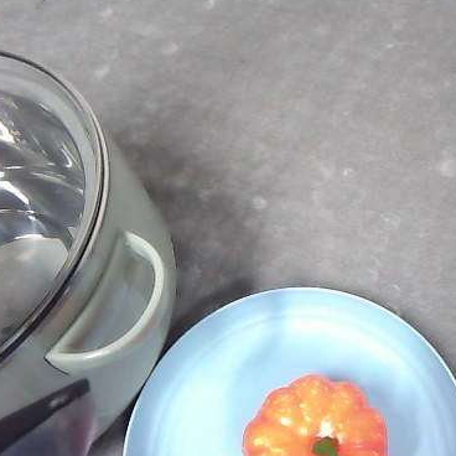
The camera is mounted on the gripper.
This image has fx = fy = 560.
[request] up or down, gripper frame, gripper line to the curved green stem, how far
[reply] down 10.5 centimetres
[request] On which side, left or right, of the fingers is the curved green stem?
[reply] right
[request] How far does the curved green stem lie from the point of view of this shot?
[reply] 28.0 centimetres
